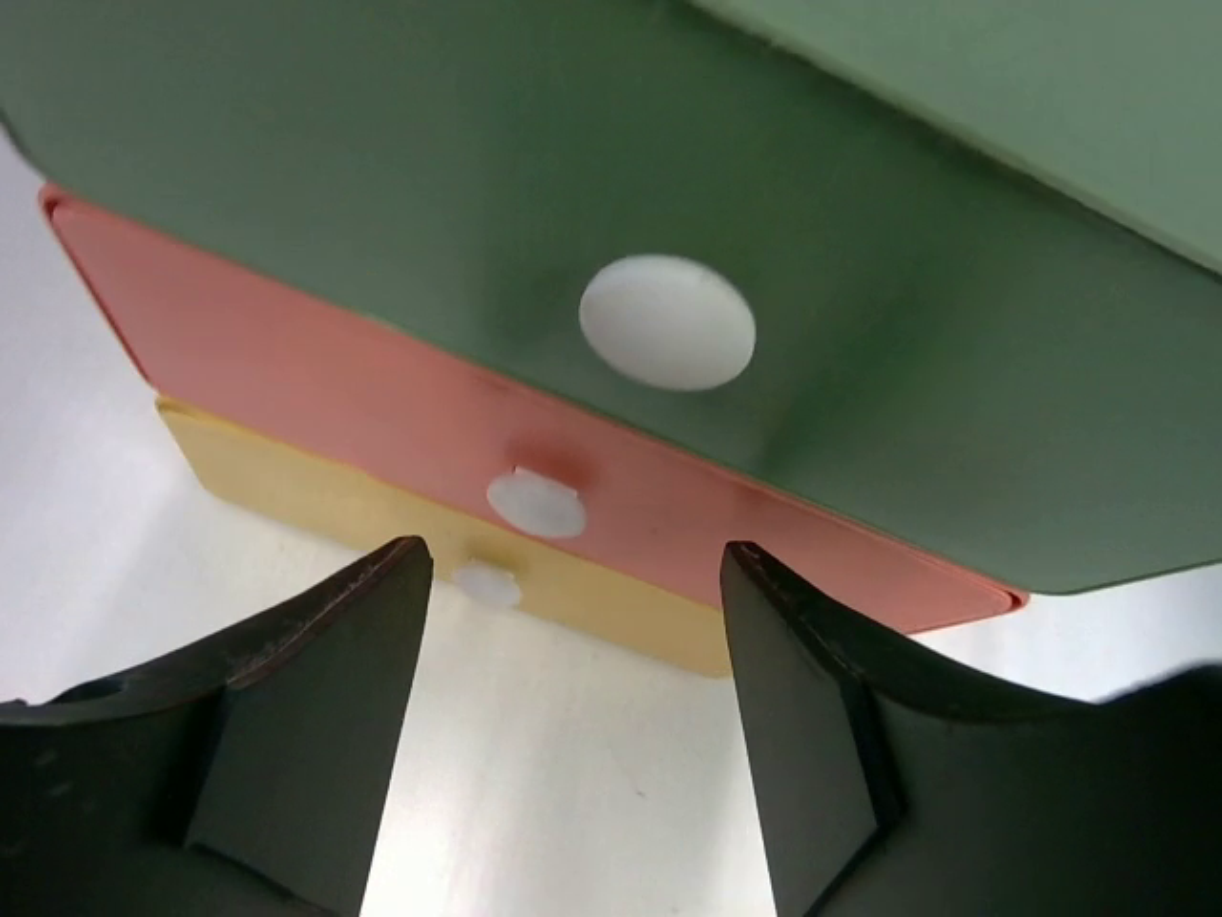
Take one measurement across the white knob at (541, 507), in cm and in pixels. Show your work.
Physical size ~ 2.3 cm
Endpoints: (489, 485), (584, 525)
Size in the image = sqrt((584 - 489)**2 + (525 - 485)**2) = 103 px
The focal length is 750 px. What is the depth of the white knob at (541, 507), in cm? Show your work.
Distance = focal length * physical size / size in the image = 750 * 2.3 / 103 = 16.7 cm
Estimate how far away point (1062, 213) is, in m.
0.072
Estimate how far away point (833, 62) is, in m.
0.066
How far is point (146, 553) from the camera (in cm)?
22.7
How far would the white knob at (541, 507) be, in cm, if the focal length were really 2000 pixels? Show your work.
Distance = focal length * physical size / size in the image = 2000 * 2.3 / 103 = 44.7 cm
